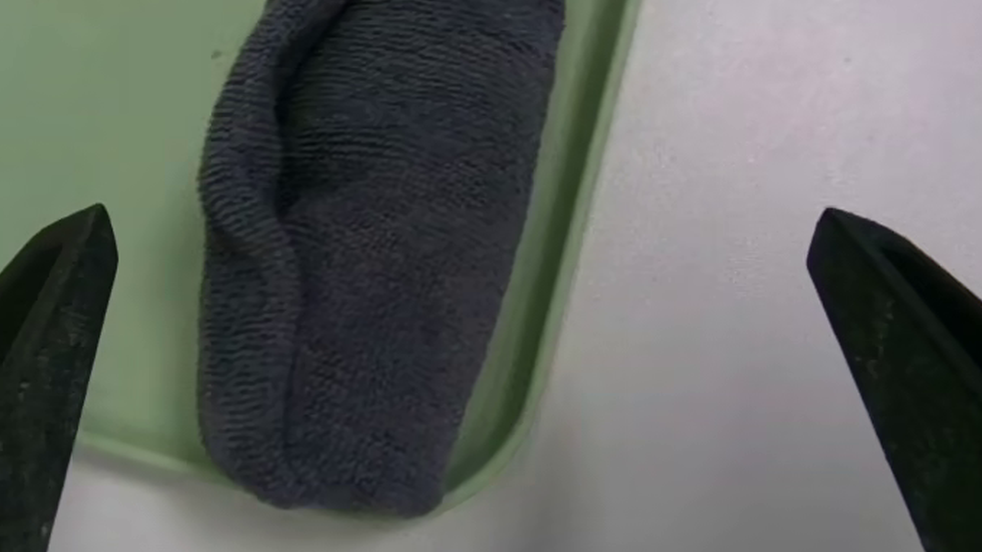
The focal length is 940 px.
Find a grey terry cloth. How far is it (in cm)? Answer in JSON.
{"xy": [386, 90], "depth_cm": 16.0}
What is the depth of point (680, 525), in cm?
19.6
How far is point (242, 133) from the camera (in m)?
0.153
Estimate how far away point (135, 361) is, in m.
0.204
